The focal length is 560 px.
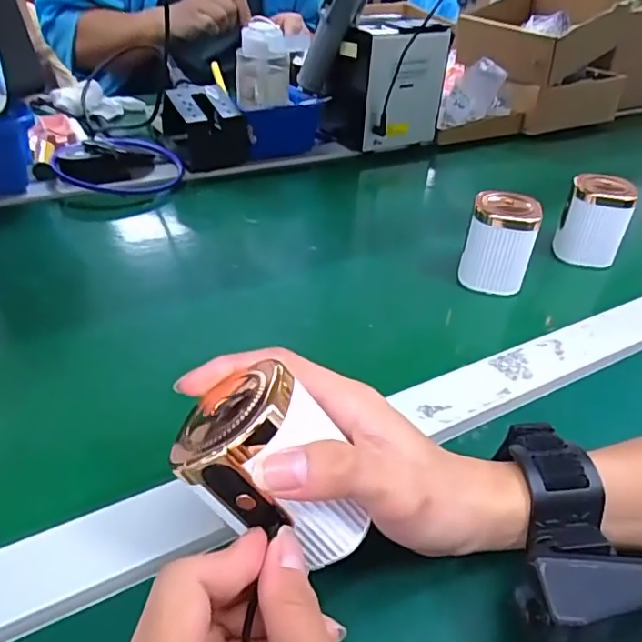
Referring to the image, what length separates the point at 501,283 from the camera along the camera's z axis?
469 millimetres

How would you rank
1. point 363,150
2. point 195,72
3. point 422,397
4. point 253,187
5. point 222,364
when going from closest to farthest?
point 222,364
point 422,397
point 253,187
point 363,150
point 195,72

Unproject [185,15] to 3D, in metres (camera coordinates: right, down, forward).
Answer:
(-0.210, -0.474, 0.861)

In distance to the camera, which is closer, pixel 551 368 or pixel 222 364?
pixel 222 364

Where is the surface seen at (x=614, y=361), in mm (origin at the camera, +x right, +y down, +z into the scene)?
(215, 30, 406)

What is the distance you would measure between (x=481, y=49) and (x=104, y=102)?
54.5 cm

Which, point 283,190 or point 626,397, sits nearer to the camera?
point 626,397

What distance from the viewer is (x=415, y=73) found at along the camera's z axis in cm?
68.3

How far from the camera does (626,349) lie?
16.35 inches

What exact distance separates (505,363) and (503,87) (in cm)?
54.4

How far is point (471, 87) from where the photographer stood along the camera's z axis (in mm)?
781

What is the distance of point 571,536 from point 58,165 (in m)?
0.590

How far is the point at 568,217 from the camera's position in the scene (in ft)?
1.688

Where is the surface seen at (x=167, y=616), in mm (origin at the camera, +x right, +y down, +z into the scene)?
(-43, 84, 159)

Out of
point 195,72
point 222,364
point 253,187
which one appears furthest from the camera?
point 195,72

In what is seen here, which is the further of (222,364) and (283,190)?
(283,190)

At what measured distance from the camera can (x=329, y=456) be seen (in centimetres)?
19.9

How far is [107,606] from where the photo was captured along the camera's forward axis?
246mm

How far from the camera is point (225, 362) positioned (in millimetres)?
250

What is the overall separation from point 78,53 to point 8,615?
1045 millimetres

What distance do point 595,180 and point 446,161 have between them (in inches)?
10.91

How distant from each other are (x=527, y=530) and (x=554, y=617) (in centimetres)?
4.1

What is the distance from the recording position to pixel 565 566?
229 mm
